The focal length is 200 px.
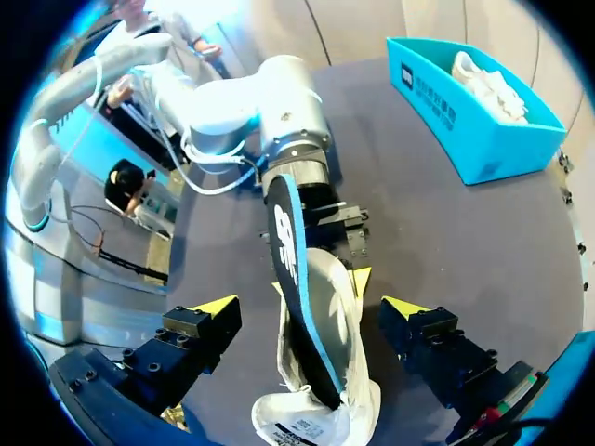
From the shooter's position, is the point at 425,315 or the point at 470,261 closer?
the point at 425,315

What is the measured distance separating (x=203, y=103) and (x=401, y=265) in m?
0.354

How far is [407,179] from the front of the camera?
11.20 inches

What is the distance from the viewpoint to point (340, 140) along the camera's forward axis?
35.7cm

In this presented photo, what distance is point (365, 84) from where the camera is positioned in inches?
16.44

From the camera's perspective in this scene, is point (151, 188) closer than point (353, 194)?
No

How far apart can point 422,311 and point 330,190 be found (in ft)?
0.453

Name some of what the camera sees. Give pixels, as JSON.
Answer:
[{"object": "dark blue insole", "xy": [286, 243]}]

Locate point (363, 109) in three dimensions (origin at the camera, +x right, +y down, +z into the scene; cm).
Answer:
(11.9, -27.2, 37.6)

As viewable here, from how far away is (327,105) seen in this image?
41.7 cm

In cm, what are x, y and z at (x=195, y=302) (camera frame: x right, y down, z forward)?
(-22.8, 14.7, 32.0)

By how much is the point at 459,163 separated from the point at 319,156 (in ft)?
0.805

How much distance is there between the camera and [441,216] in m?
0.246

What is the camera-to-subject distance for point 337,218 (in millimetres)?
219

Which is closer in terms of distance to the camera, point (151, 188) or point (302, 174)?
point (302, 174)

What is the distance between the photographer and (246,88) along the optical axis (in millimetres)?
223

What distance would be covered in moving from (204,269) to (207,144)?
0.776ft

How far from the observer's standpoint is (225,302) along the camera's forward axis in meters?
0.097
